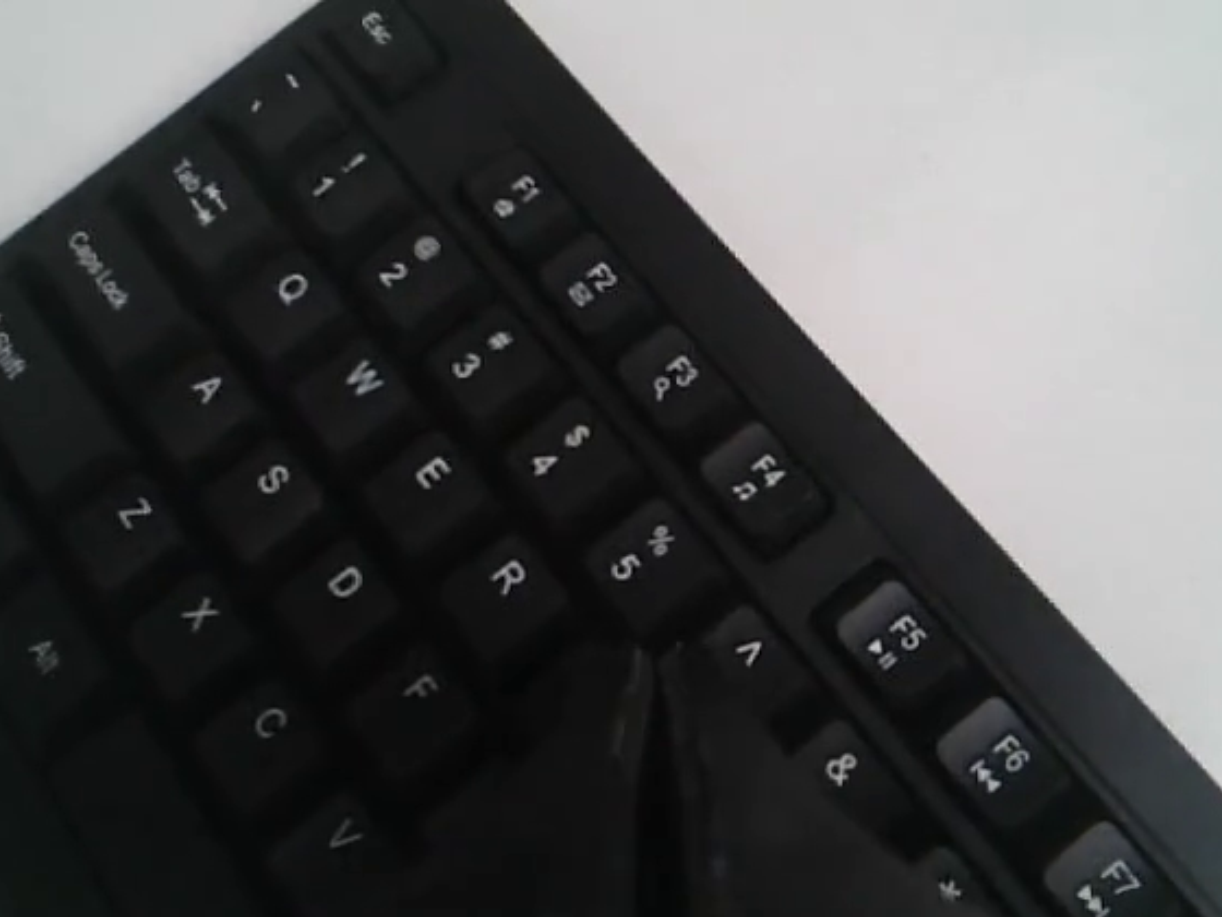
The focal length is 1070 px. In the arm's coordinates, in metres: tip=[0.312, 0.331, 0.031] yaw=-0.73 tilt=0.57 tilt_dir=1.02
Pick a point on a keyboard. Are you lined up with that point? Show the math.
Keyboard: pixel (372, 402)
Spot straight below the gripper: (666, 770)
Gap right in the picture ≈ -0.045 m
Gap up in the picture ≈ 0.051 m
Picture right, in the arm's axes = (cos(yaw), sin(yaw)) = (cos(-0.73), sin(-0.73)) = (0.745, -0.667)
Picture up, in the arm's axes = (-sin(yaw), cos(yaw)) = (0.667, 0.745)
Move = gap right × picture right + gap up × picture up = -0.045 × (0.745, -0.667) + 0.051 × (0.667, 0.745) = (0.000, 0.068) m
New position = tip + move = (0.312, 0.331) + (0.000, 0.068) = (0.312, 0.399) m
Distance to move = √(0.000² + 0.068²) = 0.068 m
Lined up (within 0.02 m)? 0.068 ≥ 0.02, so no
